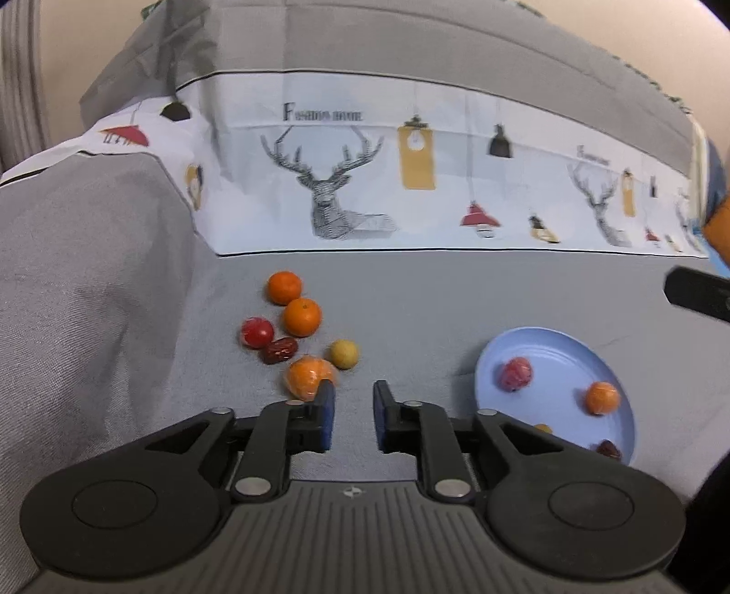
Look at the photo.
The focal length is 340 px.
the dark date at (279, 351) camera distance (centimeters): 29.6
the blue plate at (566, 347) compared to the wrapped orange at (308, 376), nearer: wrapped orange
measured depth of point (167, 84) (centimeters): 41.7
closer: point (296, 176) or the pink-red fruit at (516, 373): pink-red fruit at (516, 373)
real distance the blue plate at (566, 347) to the pink-red fruit at (516, 373) (centimeters): 9.7
camera range to the yellow ball-shaped fruit at (345, 353) (centimeters): 29.9
